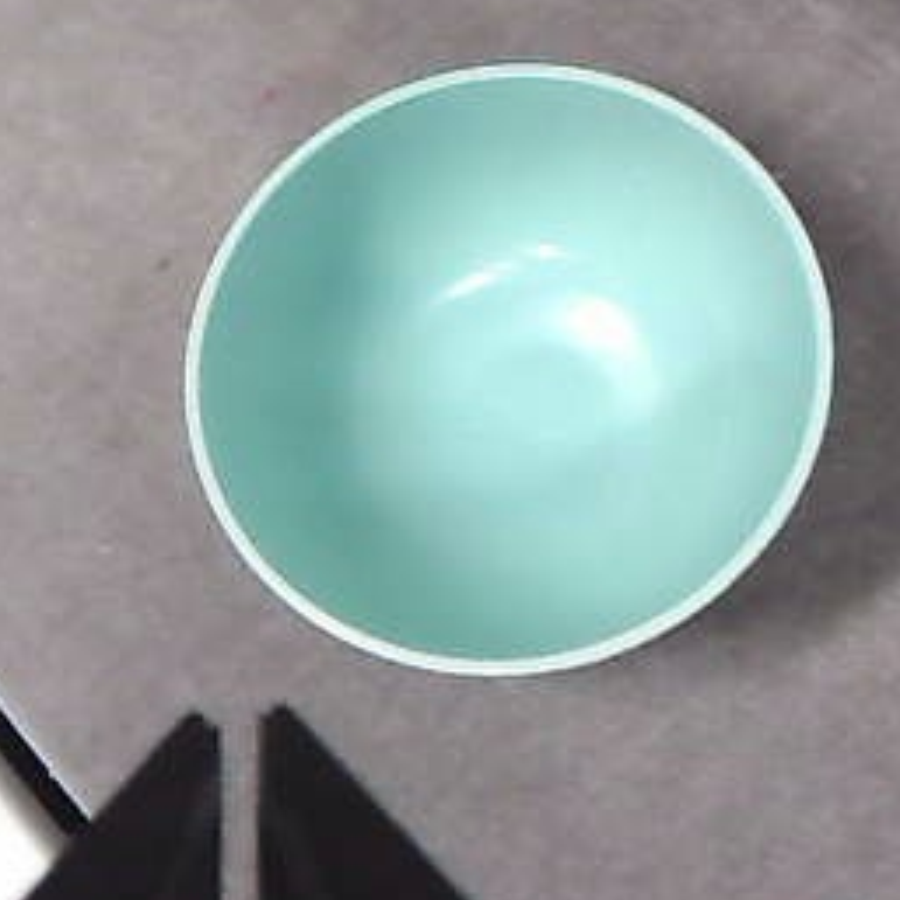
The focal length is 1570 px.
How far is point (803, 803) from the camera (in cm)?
30.7
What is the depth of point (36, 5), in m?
0.42
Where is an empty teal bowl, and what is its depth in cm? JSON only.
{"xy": [513, 365], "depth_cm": 34.7}
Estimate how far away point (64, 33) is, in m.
0.41
